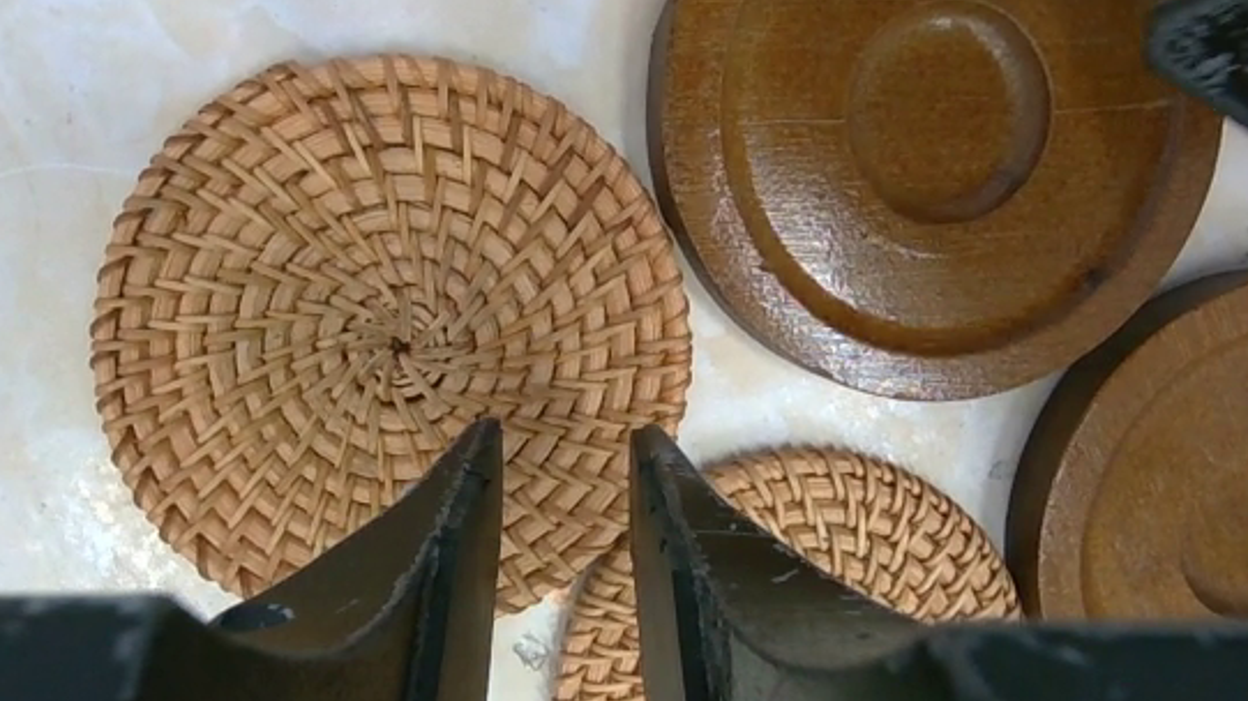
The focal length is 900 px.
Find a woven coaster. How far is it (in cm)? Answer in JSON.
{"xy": [372, 257], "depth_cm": 16.0}
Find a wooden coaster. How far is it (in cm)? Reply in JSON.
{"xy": [930, 171], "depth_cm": 17.1}
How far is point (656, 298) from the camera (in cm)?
16.8
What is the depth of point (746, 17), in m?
0.159
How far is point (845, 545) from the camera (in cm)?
18.0
